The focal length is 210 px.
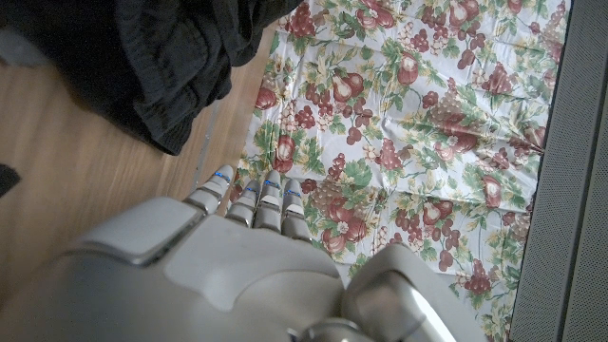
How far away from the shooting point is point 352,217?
0.586 m

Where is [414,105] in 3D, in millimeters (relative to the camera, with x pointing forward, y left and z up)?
(599, -327, 185)

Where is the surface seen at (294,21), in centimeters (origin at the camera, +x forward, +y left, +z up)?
(56.8, 1.3, 38.6)

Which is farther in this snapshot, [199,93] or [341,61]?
[341,61]

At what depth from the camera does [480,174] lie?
0.621 m

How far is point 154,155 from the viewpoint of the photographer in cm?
18.5

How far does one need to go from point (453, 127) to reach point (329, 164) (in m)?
0.385

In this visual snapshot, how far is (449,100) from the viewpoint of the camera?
0.592 meters

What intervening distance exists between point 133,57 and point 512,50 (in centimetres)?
94.1

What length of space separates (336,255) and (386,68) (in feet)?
1.623

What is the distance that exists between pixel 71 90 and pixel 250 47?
198mm

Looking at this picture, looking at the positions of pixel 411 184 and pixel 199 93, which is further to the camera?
pixel 411 184

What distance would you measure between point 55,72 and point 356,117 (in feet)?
1.889

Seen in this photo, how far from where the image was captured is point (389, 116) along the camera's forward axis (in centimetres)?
60.2

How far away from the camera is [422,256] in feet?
1.954

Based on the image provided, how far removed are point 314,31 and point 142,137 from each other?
1.830 ft

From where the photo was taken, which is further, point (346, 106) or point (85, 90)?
point (346, 106)

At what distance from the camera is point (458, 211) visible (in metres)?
0.608

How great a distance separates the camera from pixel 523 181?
627 mm

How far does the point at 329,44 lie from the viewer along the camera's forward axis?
0.574 m

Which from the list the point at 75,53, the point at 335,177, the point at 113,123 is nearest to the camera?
the point at 75,53

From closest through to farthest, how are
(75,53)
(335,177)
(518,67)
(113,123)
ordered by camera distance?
(75,53) < (113,123) < (335,177) < (518,67)

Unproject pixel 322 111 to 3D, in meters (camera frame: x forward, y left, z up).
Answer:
(0.583, -0.063, 0.165)
